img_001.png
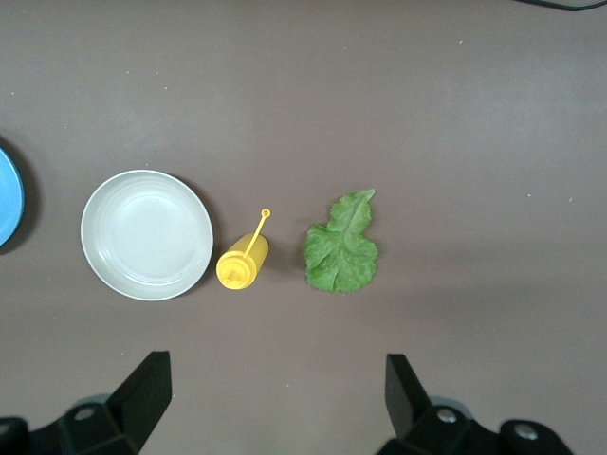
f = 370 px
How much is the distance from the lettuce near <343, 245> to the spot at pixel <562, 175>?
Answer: About 347 mm, straight-line.
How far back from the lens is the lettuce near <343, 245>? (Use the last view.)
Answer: Its depth is about 551 mm.
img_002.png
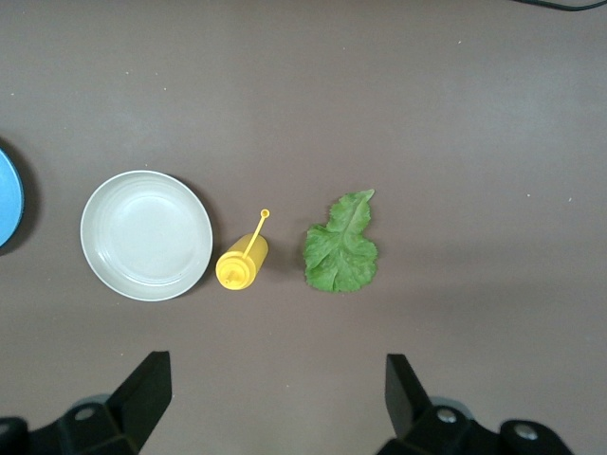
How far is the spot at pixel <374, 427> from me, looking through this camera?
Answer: That's 616 mm.
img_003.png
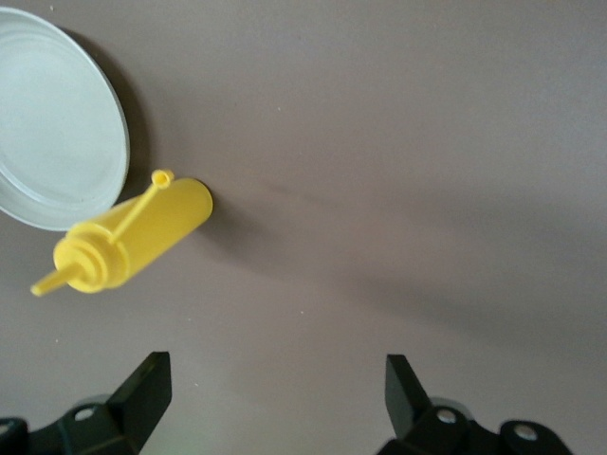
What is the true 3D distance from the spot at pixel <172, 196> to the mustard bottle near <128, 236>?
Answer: Around 70 mm.
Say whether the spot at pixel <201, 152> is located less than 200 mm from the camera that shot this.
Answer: Nope.
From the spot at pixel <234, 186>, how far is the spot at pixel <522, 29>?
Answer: 263 mm or so.
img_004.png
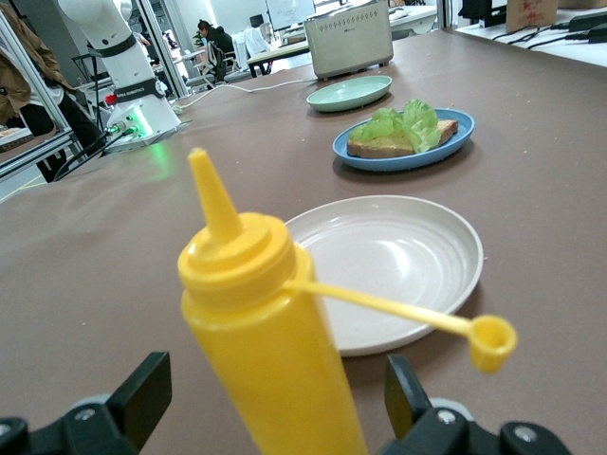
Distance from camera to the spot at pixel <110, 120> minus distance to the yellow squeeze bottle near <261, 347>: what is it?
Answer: by 948 mm
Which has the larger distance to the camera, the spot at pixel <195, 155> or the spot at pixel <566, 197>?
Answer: The spot at pixel <566, 197> is farther.
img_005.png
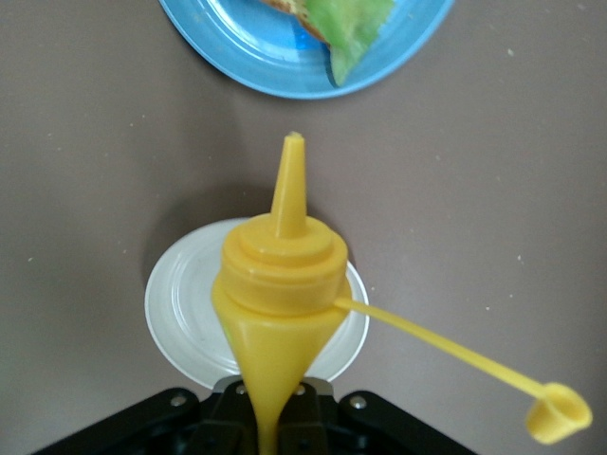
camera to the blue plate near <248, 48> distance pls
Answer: It's roughly 237 mm from the lens.
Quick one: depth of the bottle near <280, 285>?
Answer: Around 100 mm.
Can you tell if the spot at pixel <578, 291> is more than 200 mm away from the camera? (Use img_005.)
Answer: Yep.
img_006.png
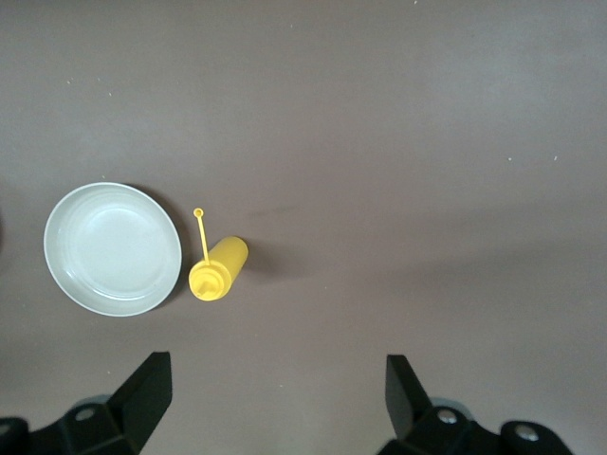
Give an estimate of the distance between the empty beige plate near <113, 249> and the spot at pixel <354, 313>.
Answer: Looks like 373 mm.
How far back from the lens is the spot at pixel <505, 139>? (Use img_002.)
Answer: Close to 542 mm.
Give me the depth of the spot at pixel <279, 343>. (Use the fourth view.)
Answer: About 108 mm.
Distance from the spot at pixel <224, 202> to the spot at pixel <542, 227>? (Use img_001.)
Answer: They're about 490 mm apart.
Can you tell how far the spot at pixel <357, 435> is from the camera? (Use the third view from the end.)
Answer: Roughly 151 mm.
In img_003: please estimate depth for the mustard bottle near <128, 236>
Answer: 236 mm.
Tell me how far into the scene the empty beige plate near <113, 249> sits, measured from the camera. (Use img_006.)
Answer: It's about 541 mm away.
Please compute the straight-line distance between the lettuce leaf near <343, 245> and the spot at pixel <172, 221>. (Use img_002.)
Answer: About 264 mm, straight-line.
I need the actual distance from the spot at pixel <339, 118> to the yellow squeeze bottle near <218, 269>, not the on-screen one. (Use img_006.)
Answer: 262 mm or so.
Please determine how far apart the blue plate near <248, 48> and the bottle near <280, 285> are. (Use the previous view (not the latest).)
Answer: Estimated: 193 mm.
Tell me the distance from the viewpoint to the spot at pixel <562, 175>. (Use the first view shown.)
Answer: About 549 mm from the camera.
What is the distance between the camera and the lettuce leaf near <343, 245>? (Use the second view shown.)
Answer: It's about 551 mm away.
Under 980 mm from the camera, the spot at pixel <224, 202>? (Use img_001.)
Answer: Yep.
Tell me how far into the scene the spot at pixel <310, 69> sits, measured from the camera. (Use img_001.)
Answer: The spot at pixel <310, 69> sits about 529 mm away.
